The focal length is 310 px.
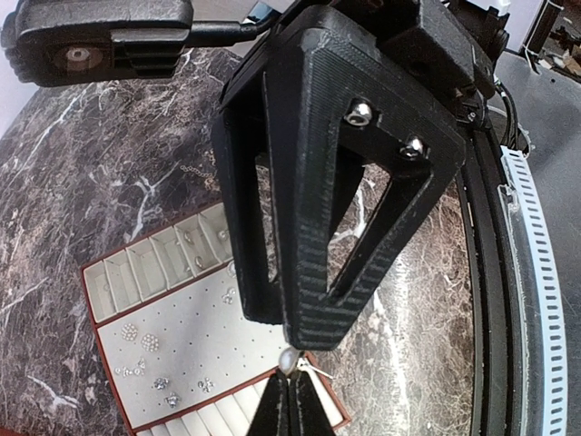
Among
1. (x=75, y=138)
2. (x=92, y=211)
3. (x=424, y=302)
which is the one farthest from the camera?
(x=75, y=138)

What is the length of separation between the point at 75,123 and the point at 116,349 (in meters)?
0.34

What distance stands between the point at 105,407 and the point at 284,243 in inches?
9.90

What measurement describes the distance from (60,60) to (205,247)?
8.07 inches

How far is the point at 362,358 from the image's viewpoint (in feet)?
0.75

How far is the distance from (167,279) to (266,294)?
0.16 meters

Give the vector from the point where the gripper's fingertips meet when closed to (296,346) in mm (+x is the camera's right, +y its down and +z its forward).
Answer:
(1, -20, -13)

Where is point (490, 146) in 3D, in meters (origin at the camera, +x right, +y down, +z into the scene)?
(0.277, -0.097, 0.344)

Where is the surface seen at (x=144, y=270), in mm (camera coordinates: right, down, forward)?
(-118, 43, 247)

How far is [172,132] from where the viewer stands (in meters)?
0.35

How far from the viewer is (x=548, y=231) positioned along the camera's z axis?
275 mm

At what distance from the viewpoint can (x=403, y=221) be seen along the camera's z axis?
3.41 inches

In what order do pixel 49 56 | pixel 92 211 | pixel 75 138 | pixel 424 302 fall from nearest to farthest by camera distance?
pixel 49 56 < pixel 424 302 < pixel 92 211 < pixel 75 138

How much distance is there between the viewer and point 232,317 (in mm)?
224

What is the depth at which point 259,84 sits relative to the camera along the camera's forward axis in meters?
0.09

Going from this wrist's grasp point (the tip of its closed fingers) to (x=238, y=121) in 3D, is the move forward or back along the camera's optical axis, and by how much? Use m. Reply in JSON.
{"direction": "forward", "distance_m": 0.019}

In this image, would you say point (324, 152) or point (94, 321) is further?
point (94, 321)

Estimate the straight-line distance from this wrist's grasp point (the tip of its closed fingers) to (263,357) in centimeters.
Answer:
12.6

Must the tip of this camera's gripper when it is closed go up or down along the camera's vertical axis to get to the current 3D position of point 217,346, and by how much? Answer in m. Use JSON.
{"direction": "down", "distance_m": 0.039}

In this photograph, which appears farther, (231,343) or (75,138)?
(75,138)

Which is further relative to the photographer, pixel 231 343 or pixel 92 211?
pixel 92 211

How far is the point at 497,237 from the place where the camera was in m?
0.28

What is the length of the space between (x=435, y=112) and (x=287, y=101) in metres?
0.04

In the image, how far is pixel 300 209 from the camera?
7.2 cm

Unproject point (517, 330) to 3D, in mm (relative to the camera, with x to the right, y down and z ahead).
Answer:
(225, 106, 225)

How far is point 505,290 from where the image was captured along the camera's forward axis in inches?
9.81

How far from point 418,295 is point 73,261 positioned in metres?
0.34
